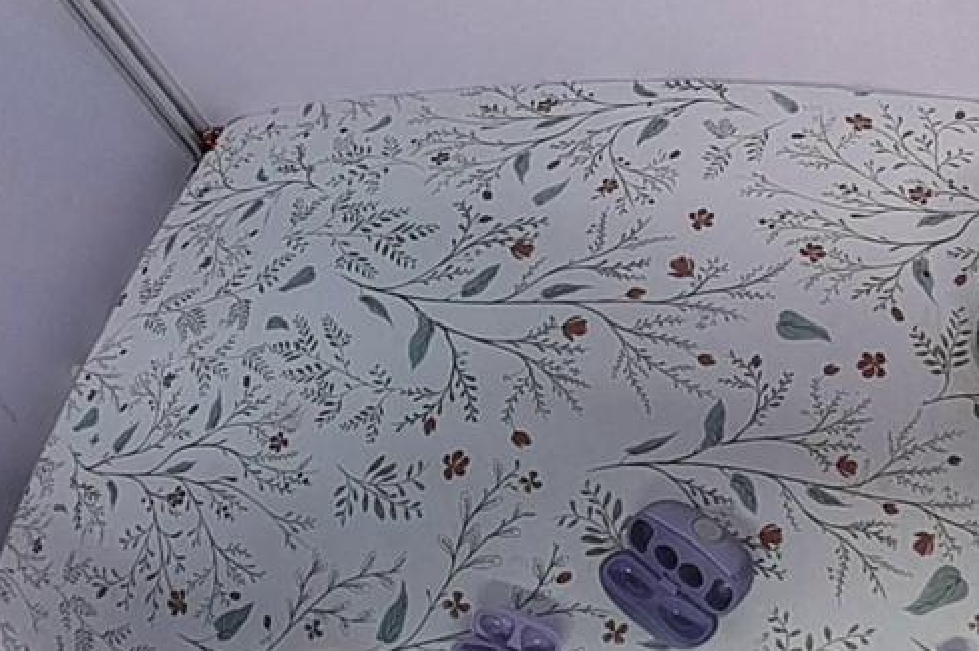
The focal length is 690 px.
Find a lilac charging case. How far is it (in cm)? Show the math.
Pixel: (676, 575)
Endpoints: (637, 621), (714, 523)
Span in pixels = √((714 - 637)² + (621 - 523)²) = 125 px
Physical span ≈ 5.6 cm
Distance from the camera = focal length · physical span / span in pixels = 690 · 5.6 / 125 = 30.9 cm
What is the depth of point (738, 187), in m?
0.42
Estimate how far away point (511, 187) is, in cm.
47.4
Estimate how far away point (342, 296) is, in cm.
47.2
